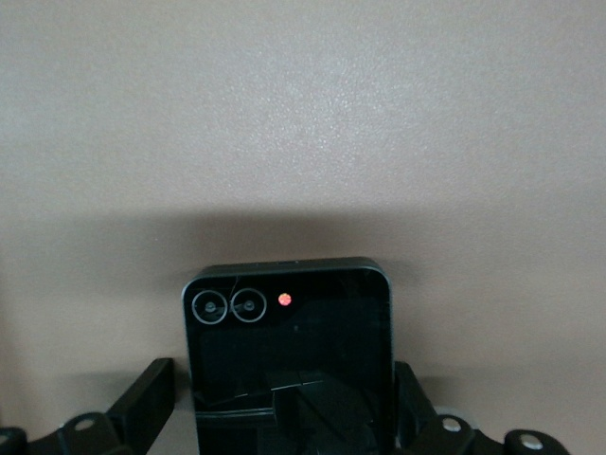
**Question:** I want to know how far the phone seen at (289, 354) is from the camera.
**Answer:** Approx. 12.6 cm.

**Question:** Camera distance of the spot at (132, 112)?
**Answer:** Approx. 12.7 cm.

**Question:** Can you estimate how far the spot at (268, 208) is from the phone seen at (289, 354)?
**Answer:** Approx. 5.2 cm.

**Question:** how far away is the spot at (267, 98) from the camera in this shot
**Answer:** Approx. 12.7 cm.

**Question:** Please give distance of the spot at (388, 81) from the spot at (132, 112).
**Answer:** Approx. 9.0 cm.

